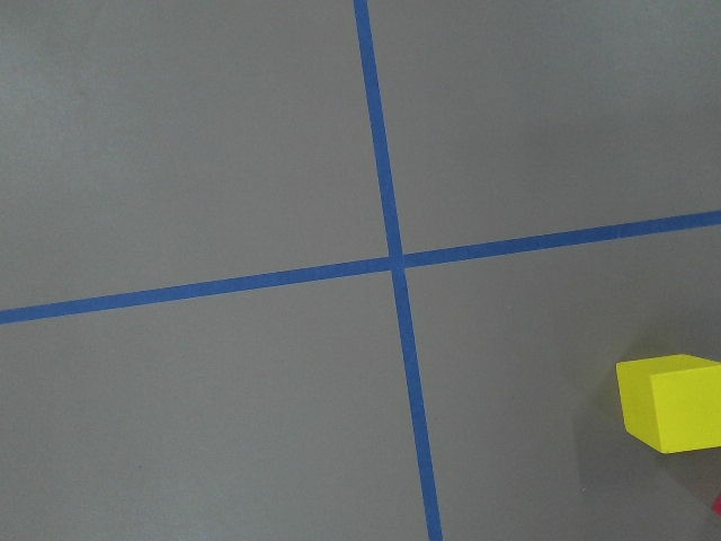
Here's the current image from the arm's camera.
How far off is the point at (363, 275) from whoever took this picture (inches)? Answer in a sentence.
From the viewpoint of this photo, the point at (363, 275) is 14.9 in away.
Work out how far the point at (181, 514) is from the camera's viewpoint. I need it in inches. Answer in a sentence.
The estimated depth of the point at (181, 514) from the camera is 15.0 in.
Find the depth of the point at (484, 397). I need it in inches. Answer in a sentence.
Seen from the camera, the point at (484, 397) lies at a depth of 14.8 in.
Would you say the point at (50, 40) lies more than 9 in from where the camera is? Answer yes or no.
yes
Distance, the point at (484, 397) to the point at (599, 468) (inches)? Answer in a sentence.
In the real scene, the point at (484, 397) and the point at (599, 468) are separated by 3.8 in, point to point.
